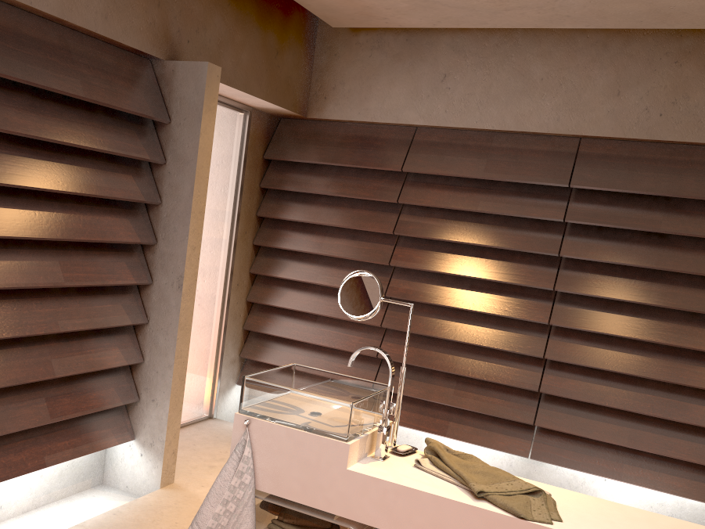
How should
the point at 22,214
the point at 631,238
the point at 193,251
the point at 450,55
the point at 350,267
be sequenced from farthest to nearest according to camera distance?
the point at 350,267 > the point at 450,55 > the point at 631,238 > the point at 193,251 > the point at 22,214

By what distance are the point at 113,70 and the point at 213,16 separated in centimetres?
74

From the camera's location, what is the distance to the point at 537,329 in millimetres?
3870

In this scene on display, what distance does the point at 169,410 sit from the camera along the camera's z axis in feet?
10.7

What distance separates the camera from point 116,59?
10.1ft

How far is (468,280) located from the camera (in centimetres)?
406

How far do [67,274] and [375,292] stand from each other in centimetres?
131

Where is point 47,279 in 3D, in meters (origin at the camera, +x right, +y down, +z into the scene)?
(-1.20, 0.06, 2.77)

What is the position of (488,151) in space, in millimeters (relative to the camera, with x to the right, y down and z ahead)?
(790, -655, 4008)

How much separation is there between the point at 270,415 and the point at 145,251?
141cm

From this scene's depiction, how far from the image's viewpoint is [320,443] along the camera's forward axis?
2.16 metres

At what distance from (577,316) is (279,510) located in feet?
6.78

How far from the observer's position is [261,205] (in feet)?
15.1

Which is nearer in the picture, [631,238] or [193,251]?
[193,251]

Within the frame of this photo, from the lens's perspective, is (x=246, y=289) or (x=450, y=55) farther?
(x=246, y=289)

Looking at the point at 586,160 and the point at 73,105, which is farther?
the point at 586,160

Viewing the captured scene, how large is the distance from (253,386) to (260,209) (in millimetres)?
2454

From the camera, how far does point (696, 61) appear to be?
3.53 meters

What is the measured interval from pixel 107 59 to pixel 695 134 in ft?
9.41

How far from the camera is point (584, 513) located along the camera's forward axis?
1.99 metres

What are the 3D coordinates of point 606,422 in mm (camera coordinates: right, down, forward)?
(1366, 851, 3684)

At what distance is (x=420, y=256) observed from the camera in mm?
4132

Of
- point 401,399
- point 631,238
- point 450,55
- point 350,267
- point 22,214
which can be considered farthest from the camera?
point 350,267
